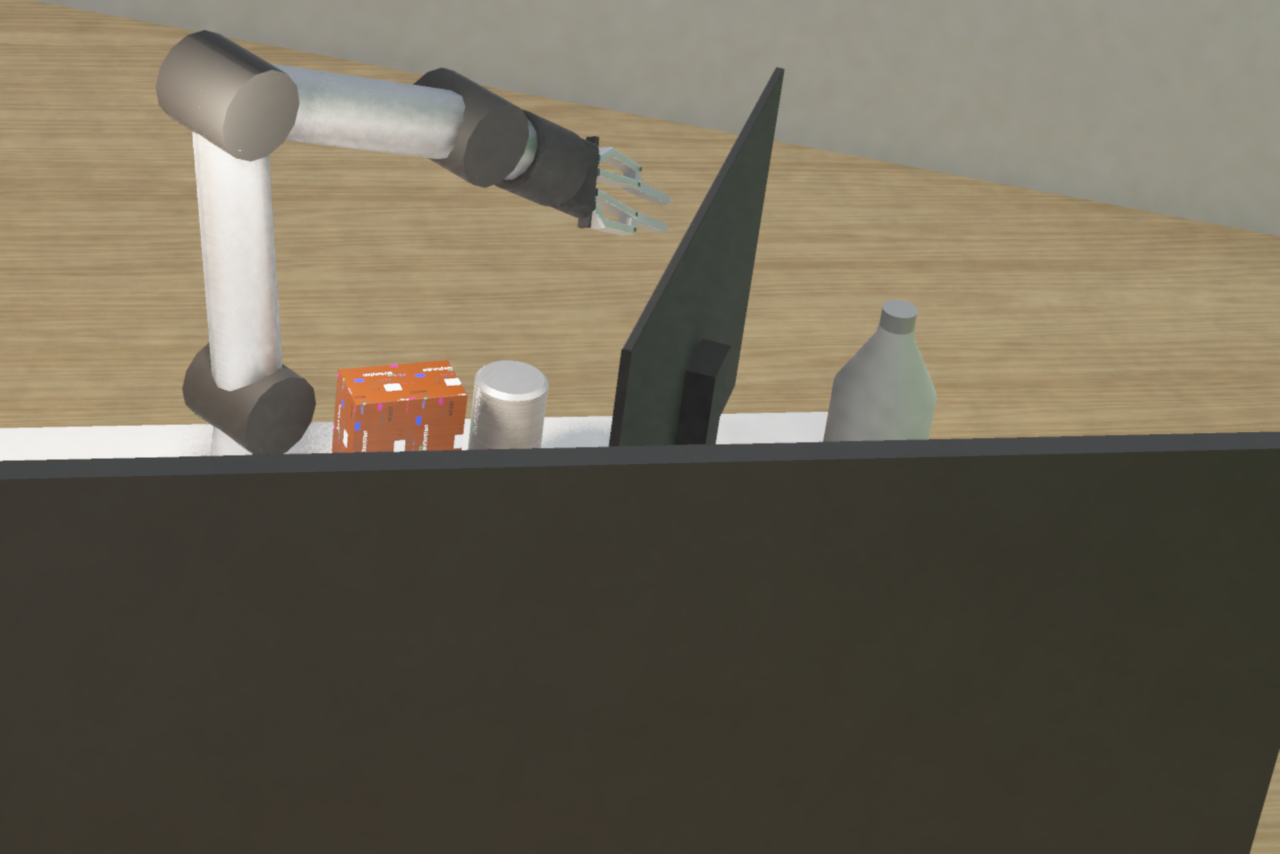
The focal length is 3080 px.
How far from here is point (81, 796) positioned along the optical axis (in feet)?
6.270

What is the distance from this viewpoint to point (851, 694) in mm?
2005

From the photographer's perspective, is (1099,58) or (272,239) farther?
(1099,58)

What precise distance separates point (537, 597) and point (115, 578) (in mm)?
260

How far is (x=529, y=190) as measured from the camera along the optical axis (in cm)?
277.5

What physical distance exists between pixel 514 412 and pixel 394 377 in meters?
0.138

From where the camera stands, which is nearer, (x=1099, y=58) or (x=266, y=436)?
(x=266, y=436)

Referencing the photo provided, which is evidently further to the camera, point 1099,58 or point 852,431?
point 1099,58

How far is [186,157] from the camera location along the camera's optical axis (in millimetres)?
4996

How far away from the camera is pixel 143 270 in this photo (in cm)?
467.3

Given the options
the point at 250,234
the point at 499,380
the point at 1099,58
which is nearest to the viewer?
the point at 250,234

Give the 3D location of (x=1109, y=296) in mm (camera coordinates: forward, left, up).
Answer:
(4964, -756, 210)

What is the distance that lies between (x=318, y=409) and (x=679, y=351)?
201.7 cm

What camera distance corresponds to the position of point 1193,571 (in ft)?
6.602

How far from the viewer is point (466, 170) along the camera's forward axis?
2.674m

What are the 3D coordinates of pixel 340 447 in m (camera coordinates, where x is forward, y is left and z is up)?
(2.662, 0.259, -0.018)

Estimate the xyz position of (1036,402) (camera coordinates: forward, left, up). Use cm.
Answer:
(465.3, -59.8, 3.7)

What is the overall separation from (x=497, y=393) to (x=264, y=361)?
230mm

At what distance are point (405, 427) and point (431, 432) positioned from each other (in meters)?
0.025

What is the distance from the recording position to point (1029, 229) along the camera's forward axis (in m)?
5.129

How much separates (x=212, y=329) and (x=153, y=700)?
757 millimetres

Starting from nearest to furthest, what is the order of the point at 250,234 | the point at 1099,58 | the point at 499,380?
the point at 250,234 < the point at 499,380 < the point at 1099,58

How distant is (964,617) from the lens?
1.990 metres
